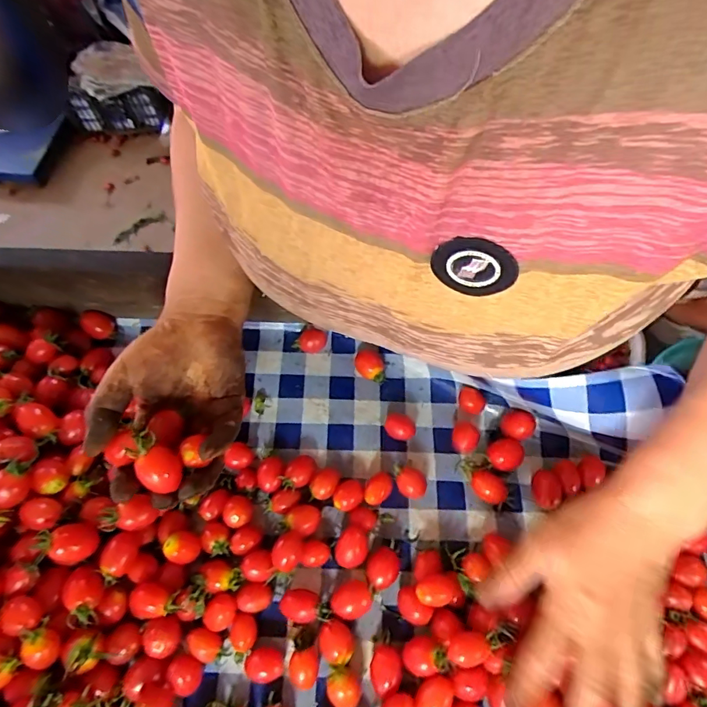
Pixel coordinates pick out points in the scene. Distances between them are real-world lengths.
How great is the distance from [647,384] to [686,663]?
204mm

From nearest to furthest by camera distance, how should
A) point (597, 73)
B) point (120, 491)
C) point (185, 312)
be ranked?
1. point (597, 73)
2. point (120, 491)
3. point (185, 312)

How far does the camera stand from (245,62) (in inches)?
8.11

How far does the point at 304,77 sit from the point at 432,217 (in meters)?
0.08

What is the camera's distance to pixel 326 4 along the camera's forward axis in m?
0.18

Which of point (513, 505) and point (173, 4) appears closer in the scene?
point (173, 4)

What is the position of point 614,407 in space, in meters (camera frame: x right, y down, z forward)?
(0.188, 0.039, 0.335)

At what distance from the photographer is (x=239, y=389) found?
1.116 ft

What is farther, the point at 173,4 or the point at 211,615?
the point at 211,615

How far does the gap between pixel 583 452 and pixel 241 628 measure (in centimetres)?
32.0

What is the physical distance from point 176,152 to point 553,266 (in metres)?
0.32

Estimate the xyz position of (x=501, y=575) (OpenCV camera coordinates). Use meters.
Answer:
(0.103, 0.155, 0.323)

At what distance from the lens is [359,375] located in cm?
45.3

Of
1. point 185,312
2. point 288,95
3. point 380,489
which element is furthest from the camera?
point 380,489

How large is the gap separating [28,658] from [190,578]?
110 mm

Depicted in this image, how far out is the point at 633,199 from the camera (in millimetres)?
164

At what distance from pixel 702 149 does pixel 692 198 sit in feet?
0.05

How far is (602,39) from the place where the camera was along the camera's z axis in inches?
5.70

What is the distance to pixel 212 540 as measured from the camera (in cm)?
37.0

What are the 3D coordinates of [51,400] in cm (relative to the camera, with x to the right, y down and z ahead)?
(-26.5, 4.1, 40.7)

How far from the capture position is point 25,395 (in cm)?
39.4

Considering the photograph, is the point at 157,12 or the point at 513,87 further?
the point at 157,12

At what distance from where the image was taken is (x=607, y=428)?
0.35 m
